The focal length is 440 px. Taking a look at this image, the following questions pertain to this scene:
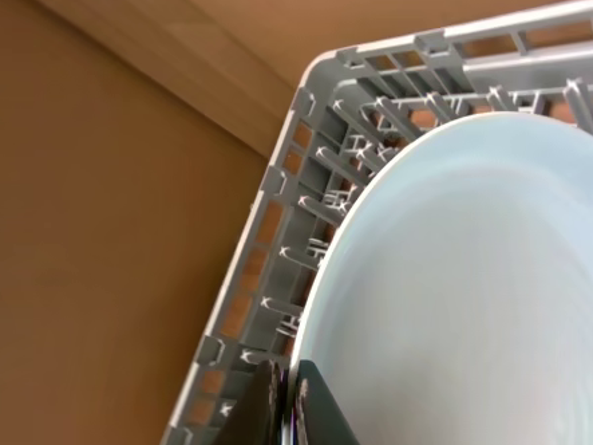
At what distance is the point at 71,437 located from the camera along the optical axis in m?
0.500

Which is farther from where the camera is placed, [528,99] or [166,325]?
[166,325]

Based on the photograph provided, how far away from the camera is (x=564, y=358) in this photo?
5.24 inches

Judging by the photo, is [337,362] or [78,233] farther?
[78,233]

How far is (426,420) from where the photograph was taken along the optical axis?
123mm

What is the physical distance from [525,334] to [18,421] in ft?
1.753

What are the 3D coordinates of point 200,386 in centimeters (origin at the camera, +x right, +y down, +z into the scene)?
(-9.9, 16.7, 43.9)

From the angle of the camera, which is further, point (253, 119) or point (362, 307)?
point (253, 119)

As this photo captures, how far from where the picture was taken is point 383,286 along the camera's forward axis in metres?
0.119

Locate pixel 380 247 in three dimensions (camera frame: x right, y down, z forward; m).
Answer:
(0.023, 0.007, 0.118)

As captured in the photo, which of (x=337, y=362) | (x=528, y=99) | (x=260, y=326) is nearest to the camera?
(x=337, y=362)

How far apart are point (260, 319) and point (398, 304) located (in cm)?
35.8

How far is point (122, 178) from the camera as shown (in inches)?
20.94

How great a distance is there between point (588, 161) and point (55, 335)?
1.742 feet

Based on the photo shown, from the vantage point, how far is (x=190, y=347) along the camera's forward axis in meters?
0.599

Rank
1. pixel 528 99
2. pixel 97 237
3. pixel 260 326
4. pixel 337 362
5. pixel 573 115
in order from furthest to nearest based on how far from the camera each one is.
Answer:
pixel 97 237, pixel 260 326, pixel 528 99, pixel 573 115, pixel 337 362

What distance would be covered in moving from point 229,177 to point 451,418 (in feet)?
1.766

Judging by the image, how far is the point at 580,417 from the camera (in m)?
0.132

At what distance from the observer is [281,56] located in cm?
56.6

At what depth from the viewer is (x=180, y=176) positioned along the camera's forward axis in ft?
1.907

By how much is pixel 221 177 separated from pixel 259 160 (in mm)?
70

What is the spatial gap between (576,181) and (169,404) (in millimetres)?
581

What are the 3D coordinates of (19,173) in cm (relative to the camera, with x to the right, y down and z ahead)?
(-29.9, -5.3, 46.2)
